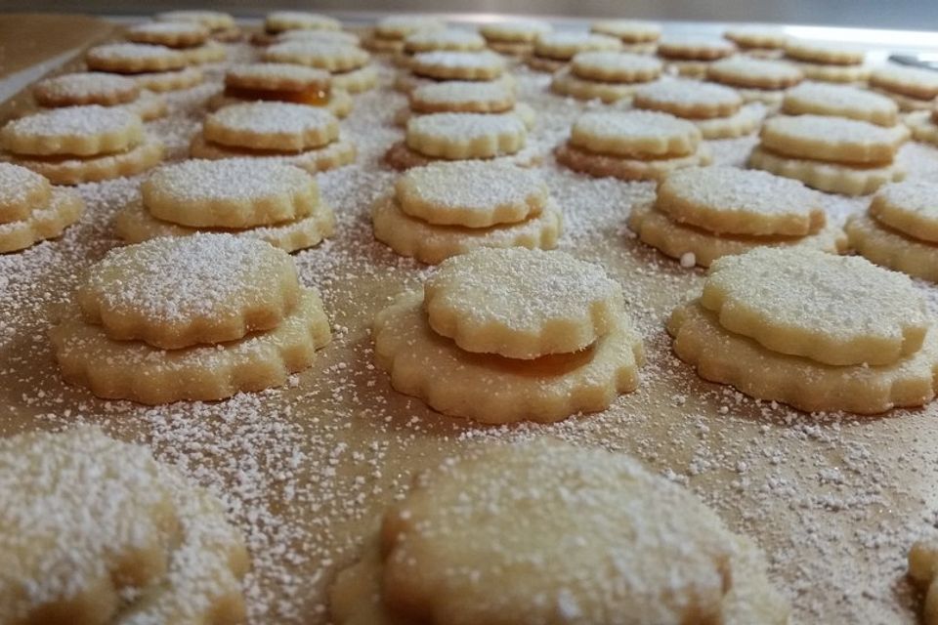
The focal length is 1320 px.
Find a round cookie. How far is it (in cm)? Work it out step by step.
Pixel: (818, 305)
Opposite edges: (704, 283), (927, 326)
Apparent size = √((927 − 704)² + (326 − 283)²) = 227 px
True size ≈ 4.2 cm
Distance = focal length × true size ÷ apparent size = 1320 × 4.2 ÷ 227 = 24.4 cm
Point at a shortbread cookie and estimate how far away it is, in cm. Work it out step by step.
Pixel: (190, 363)
Opposite edges: (59, 367), (328, 340)
Apparent size = √((328 − 59)² + (367 − 340)²) = 270 px
True size ≈ 4.8 cm
Distance = focal length × true size ÷ apparent size = 1320 × 4.8 ÷ 270 = 23.5 cm
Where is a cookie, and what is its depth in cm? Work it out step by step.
Pixel: (501, 373)
Opposite edges: (376, 357), (636, 385)
Apparent size = √((636 − 376)² + (385 − 357)²) = 262 px
True size ≈ 4.6 cm
Distance = focal length × true size ÷ apparent size = 1320 × 4.6 ÷ 262 = 23.2 cm
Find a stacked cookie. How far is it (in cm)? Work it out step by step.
Pixel: (190, 320)
Opposite edges: (49, 334), (320, 307)
Apparent size = √((320 − 49)² + (334 − 307)²) = 272 px
True size ≈ 4.9 cm
Distance = focal length × true size ÷ apparent size = 1320 × 4.9 ÷ 272 = 23.8 cm
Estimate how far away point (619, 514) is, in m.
0.19
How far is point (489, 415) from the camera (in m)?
0.23
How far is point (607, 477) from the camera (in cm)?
19.3
